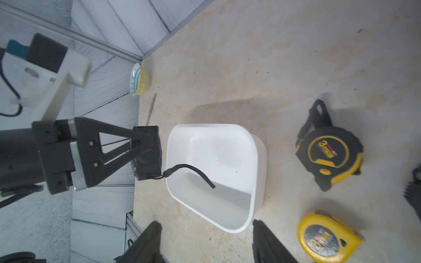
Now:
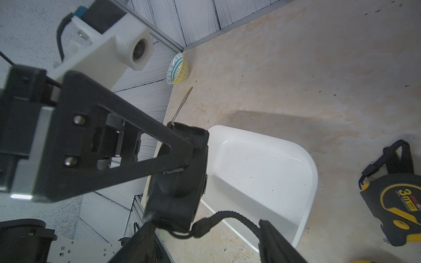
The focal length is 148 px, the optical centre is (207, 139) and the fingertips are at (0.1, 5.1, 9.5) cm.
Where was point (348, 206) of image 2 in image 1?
[293, 168]
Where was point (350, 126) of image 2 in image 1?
[283, 97]
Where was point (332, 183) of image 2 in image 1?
[279, 152]
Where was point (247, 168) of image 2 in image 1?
[214, 158]
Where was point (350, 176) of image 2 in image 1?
[290, 141]
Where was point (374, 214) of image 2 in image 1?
[307, 169]
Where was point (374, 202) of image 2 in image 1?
[305, 158]
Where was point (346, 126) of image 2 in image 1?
[280, 98]
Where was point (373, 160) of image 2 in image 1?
[303, 122]
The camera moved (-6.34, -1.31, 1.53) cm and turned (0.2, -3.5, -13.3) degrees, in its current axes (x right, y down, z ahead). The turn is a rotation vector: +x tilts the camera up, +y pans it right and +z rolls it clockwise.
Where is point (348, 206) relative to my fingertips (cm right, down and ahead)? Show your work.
Same point in image 1: (293, 168)
Lens distortion: small
Without the rotation = (293, 168) rotated by (-0.2, 3.5, 13.3) degrees = (296, 190)
Parallax in x = 296 - 348 = -52 px
Pixels from centre = 296 - 207 = 89 px
Depth = (focal length × move right - pixels from centre × move ahead) / parallax = (148 × (-6.34) - 89 × 1.53) / (-52) = (-938.32 - 136.17) / (-52) = -1074.49 / (-52) = 20.7 cm
Right of the camera ≈ 19.8 cm
Down from the camera ≈ 8.6 cm
From the fingertips = (right, down, depth) - fingertips = (19.8, 8.6, 20.7) - (0.1, 5.1, 9.5) = (19.7, 3.5, 11.2) cm
If I closed now, would that point be between the fingertips? no
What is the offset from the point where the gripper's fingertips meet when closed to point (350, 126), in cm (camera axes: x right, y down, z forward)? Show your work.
Same point in image 1: (283, 97)
Lens distortion: small
Without the rotation = (283, 97) rotated by (-0.2, 3.5, 13.3) degrees = (303, 116)
Parallax in x = 303 - 350 = -47 px
Pixels from centre = 303 - 207 = 96 px
Depth = (focal length × move right - pixels from centre × move ahead) / parallax = (148 × (-6.34) - 96 × 1.53) / (-47) = (-938.32 - 146.88) / (-47) = -1085.2 / (-47) = 23.1 cm
Right of the camera = (x - centre x) × depth / focal length = (350 - 207) × 23.1 / 148 = 22.3 cm
Down from the camera = (y - centre y) × depth / focal length = (126 - 139) × 23.1 / 148 = -2.0 cm
From the fingertips = (right, down, depth) - fingertips = (22.3, -2.0, 23.1) - (0.1, 5.1, 9.5) = (22.2, -7.1, 13.6) cm
If I closed now, would that point be between the fingertips? no
